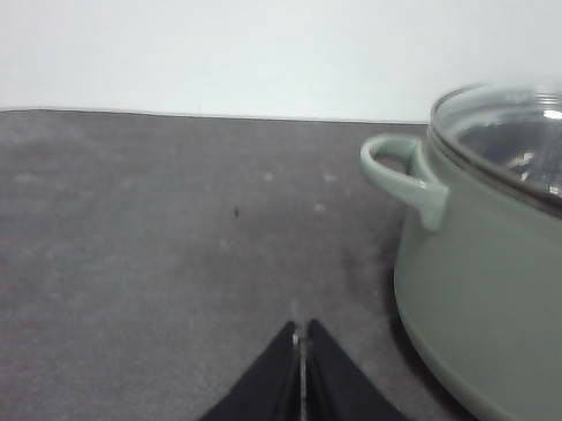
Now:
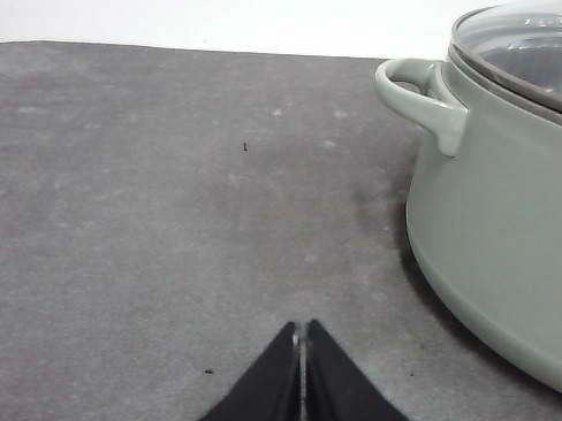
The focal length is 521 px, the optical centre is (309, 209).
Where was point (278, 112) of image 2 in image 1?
[269, 176]
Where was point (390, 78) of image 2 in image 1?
[374, 157]
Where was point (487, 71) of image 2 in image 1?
[465, 156]
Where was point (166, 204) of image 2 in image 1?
[158, 272]
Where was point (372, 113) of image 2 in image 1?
[360, 176]
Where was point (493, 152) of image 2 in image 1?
[473, 230]
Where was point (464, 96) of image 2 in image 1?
[444, 175]
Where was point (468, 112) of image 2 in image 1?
[447, 191]
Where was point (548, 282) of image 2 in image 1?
[531, 357]
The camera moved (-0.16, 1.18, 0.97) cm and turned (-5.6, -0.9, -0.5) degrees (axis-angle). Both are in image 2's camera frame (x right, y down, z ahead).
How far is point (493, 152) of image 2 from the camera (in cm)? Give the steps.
In image 1: (473, 230)
Lens distortion: small
Without the rotation = (473, 230) rotated by (5.6, 0.9, 0.5) degrees = (482, 180)
Parallax in y = 180 - 152 = 28 px
Pixels from centre = 180 - 209 = -29 px
Depth = (focal length * move down - pixels from centre * move ahead) / parallax = (521 * 1.18 - (-29) * 0.97) / 28 = (614.78 - (-28.13)) / 28 = 642.91 / 28 = 23.0 cm
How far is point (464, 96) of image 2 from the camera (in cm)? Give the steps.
In image 1: (444, 175)
Lens distortion: small
Without the rotation = (444, 175) rotated by (5.6, 0.9, 0.5) degrees = (455, 124)
Parallax in y = 124 - 96 = 28 px
Pixels from centre = 124 - 209 = -85 px
Depth = (focal length * move down - pixels from centre * move ahead) / parallax = (521 * 1.18 - (-85) * 0.97) / 28 = (614.78 - (-82.45)) / 28 = 697.23 / 28 = 24.9 cm
